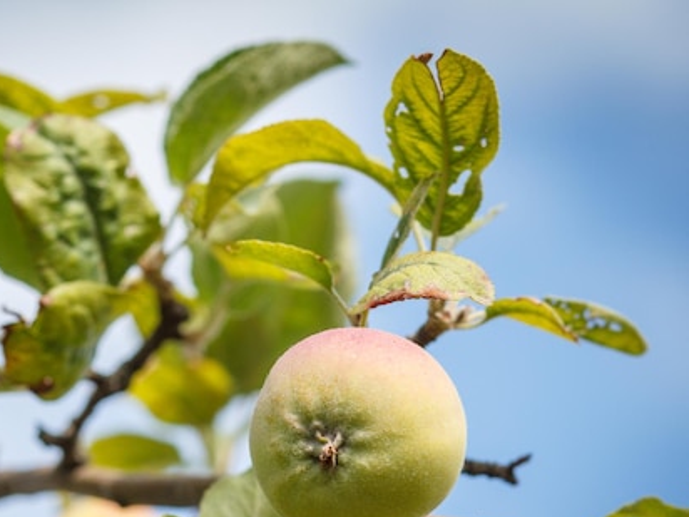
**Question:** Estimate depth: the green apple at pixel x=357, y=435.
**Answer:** ~19.6 in

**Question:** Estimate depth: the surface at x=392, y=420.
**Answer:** ~19.6 in

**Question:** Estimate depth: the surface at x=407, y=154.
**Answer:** ~22.5 in

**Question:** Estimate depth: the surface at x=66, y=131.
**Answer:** ~25.1 in

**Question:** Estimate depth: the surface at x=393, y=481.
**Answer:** ~19.6 in

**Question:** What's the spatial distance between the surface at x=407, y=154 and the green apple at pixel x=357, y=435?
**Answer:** ~4.5 in

